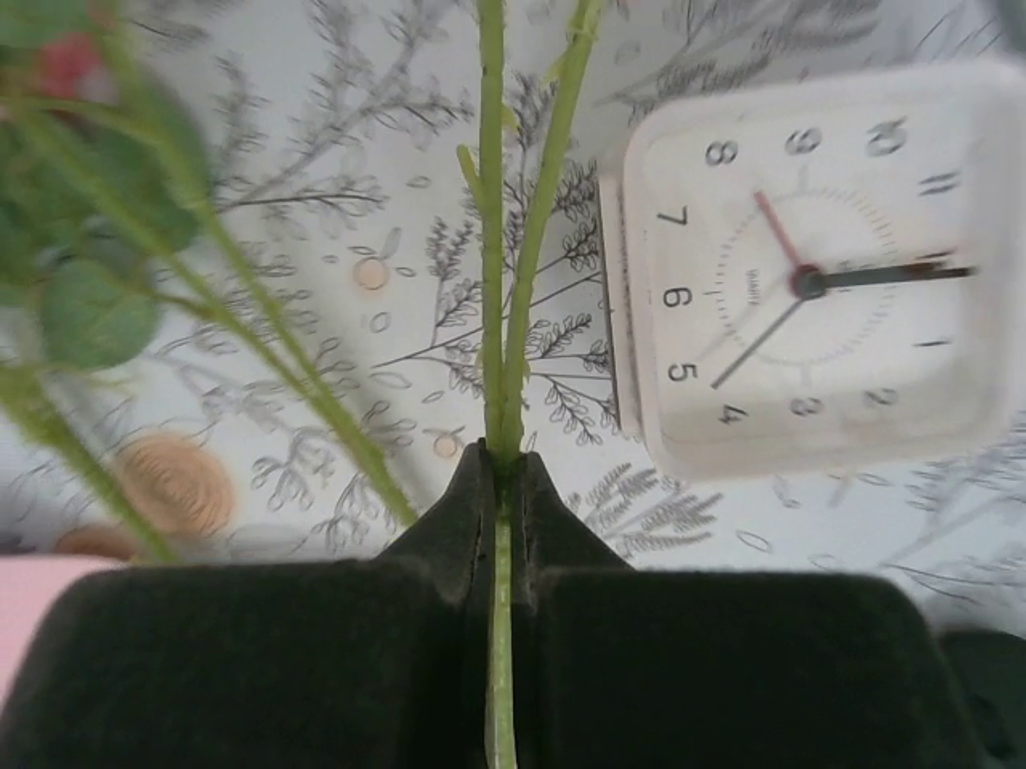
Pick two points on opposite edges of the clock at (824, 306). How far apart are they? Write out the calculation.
Physical span ≈ 8.3 cm
Edge pixels: (808, 82), (836, 469)
Apparent span = √((836 − 808)² + (469 − 82)²) = 388 px
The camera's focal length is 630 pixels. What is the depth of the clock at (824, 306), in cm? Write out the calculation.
Distance from the camera = focal length × physical span ÷ apparent span = 630 × 8.3 ÷ 388 = 13.5 cm
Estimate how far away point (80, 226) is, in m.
0.17
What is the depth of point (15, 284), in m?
0.17
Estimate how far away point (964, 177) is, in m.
0.13
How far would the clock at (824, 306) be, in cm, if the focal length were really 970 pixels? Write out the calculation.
Distance from the camera = focal length × physical span ÷ apparent span = 970 × 8.3 ÷ 388 = 20.8 cm
